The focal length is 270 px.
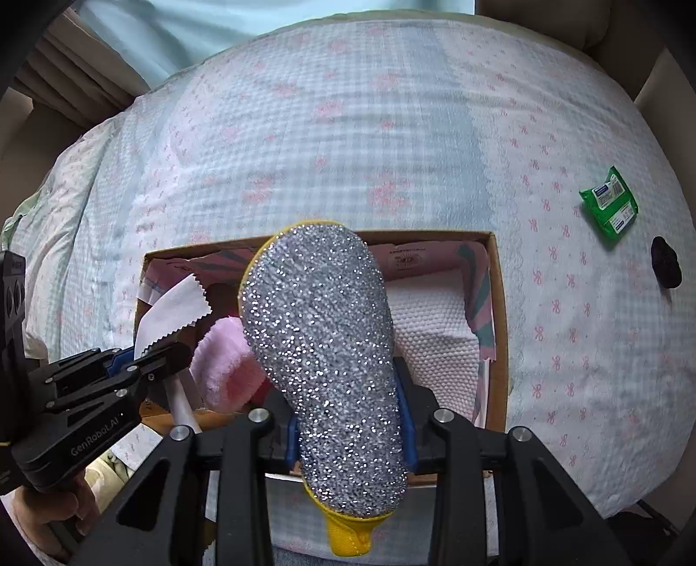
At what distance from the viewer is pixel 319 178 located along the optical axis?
0.957ft

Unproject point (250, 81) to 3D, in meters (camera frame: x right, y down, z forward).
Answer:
(-0.183, -0.401, 0.355)

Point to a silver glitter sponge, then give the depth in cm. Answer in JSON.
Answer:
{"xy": [322, 340], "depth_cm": 8.5}

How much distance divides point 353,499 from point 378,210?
0.850 feet

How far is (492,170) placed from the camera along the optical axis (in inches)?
9.89

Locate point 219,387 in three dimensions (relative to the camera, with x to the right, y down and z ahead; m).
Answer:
(-0.105, 0.073, 0.191)

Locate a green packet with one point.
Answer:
(609, 207)

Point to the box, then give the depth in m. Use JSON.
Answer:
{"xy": [498, 304], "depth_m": 0.148}

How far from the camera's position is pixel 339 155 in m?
0.290

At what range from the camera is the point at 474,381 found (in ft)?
0.580

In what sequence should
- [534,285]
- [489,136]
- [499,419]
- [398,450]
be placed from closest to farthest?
[398,450], [499,419], [534,285], [489,136]

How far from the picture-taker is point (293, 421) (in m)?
0.081

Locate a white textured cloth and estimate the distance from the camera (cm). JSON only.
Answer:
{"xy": [430, 330], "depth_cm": 18.6}

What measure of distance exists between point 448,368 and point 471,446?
0.440 ft

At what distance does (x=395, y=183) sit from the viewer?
272 millimetres

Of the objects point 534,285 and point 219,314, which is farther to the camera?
point 219,314

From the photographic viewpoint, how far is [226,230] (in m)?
0.308

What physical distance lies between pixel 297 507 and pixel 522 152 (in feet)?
1.653

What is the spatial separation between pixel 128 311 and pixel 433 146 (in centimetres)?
50.1

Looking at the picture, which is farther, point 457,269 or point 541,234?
point 541,234

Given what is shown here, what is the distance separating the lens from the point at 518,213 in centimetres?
23.9
